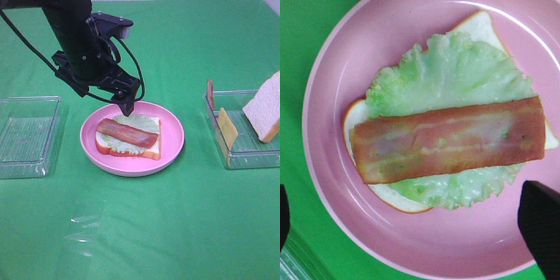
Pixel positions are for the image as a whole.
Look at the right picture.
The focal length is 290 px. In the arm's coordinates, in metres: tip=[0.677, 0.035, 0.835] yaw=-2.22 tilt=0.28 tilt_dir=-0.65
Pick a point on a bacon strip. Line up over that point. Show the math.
Bacon strip: pixel (451, 140)
Spot straight below the gripper: (401, 168)
Offset right in the image ~ 0.031 m
Offset up in the image ~ 0.019 m
Image right, in the arm's axes = (cos(yaw), sin(yaw)) = (cos(-2.22), sin(-2.22)) = (-0.605, -0.797)
Image up, in the arm's axes = (-sin(yaw), cos(yaw)) = (0.797, -0.605)
Move = offset right * image right + offset up * image up = 0.031 * (-0.605, -0.797) + 0.019 * (0.797, -0.605) = (-0.004, -0.036) m
Target = tip + move = (0.677, 0.035) + (-0.004, -0.036) = (0.673, -0.001) m
Length of the move = sqrt((-0.004)**2 + (-0.036)**2) = 0.036 m
Lined up before moving (within 0.02 m)? 0.036 >= 0.02, so no
